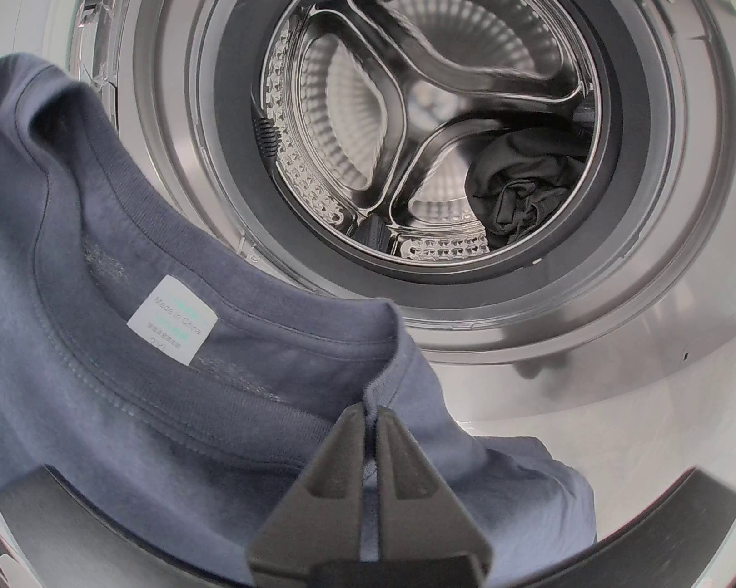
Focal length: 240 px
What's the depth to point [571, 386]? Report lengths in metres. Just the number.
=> 0.27
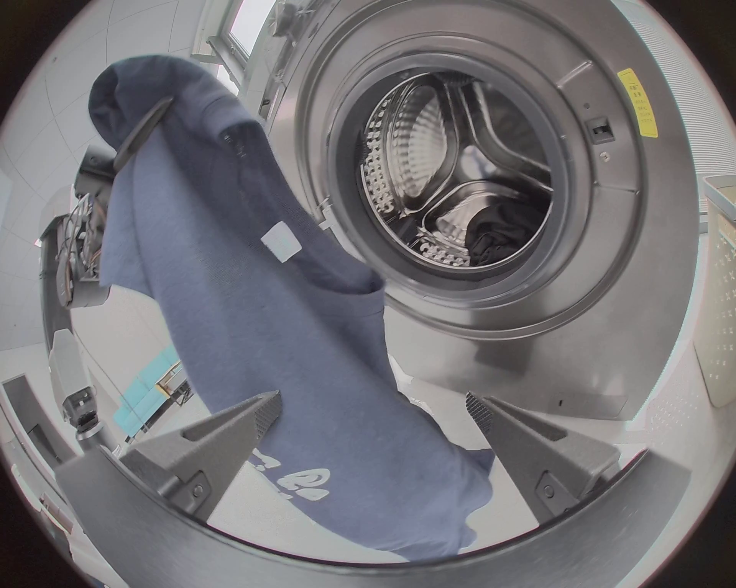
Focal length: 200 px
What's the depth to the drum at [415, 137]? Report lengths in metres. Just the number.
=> 0.41
